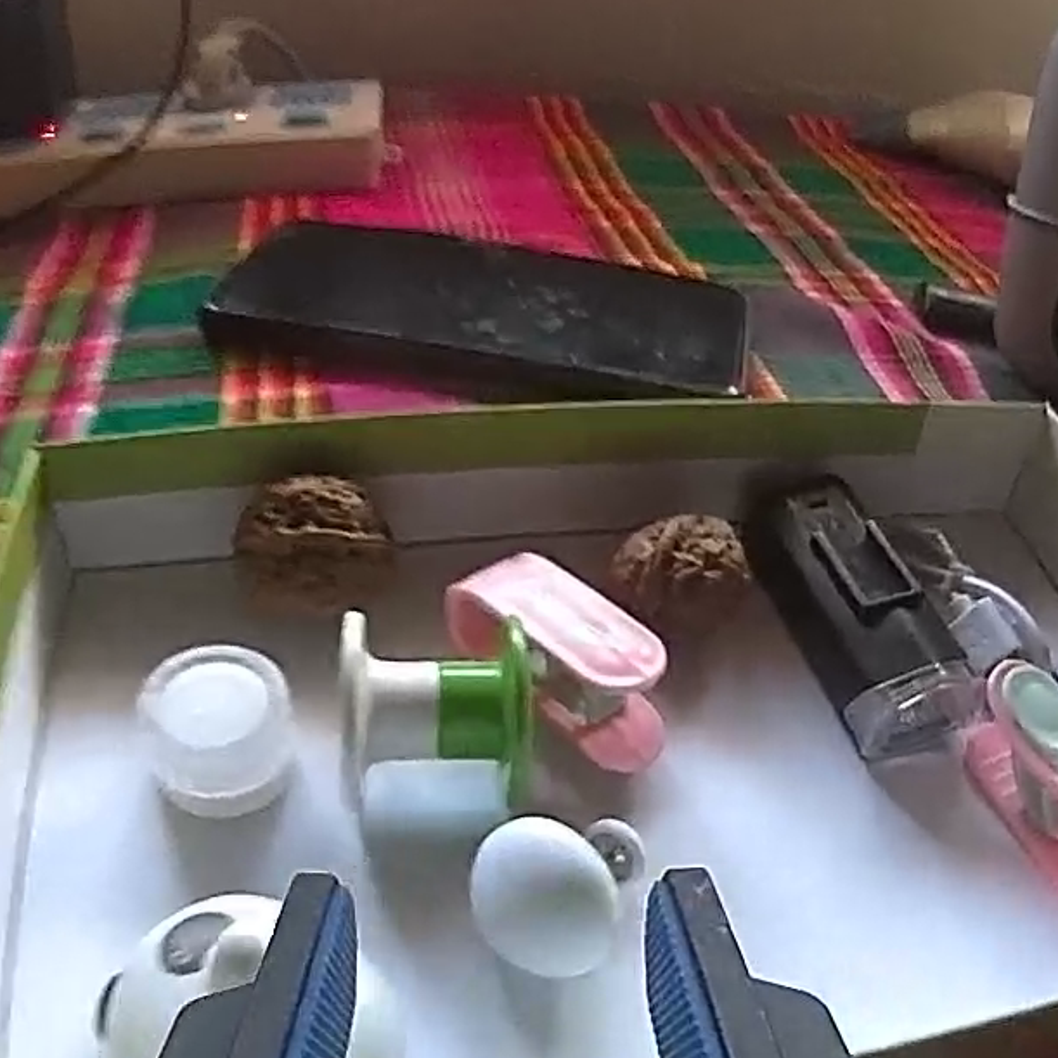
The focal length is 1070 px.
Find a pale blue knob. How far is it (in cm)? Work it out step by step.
Location: (549, 918)
Edges: (470, 897), (620, 897)
Size in pixels = 620 − 470 = 150 px
Actual size ≈ 2.3 cm
Depth = focal length × actual size ÷ size in pixels = 1070 × 2.3 ÷ 150 = 16.4 cm
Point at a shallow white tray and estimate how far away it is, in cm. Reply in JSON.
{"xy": [861, 944], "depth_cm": 17.3}
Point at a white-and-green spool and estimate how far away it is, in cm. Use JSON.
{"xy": [445, 710], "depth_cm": 17.6}
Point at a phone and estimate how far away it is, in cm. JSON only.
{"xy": [480, 312], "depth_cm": 30.1}
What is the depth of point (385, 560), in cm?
21.0
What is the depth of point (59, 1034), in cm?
15.2
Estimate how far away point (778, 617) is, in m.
0.23
